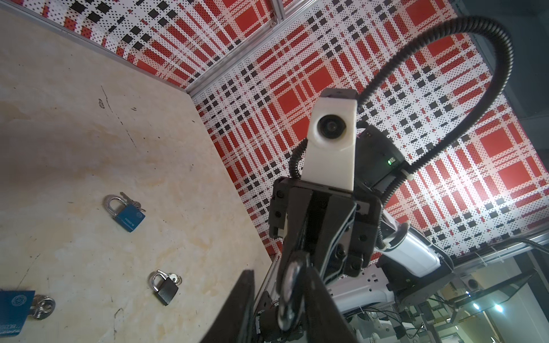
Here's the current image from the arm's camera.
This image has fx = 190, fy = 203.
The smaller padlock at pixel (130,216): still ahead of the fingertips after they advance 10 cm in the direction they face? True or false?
true

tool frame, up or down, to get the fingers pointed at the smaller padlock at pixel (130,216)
down

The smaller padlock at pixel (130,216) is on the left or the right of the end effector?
left

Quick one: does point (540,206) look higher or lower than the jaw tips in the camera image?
higher

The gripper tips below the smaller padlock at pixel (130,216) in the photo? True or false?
true

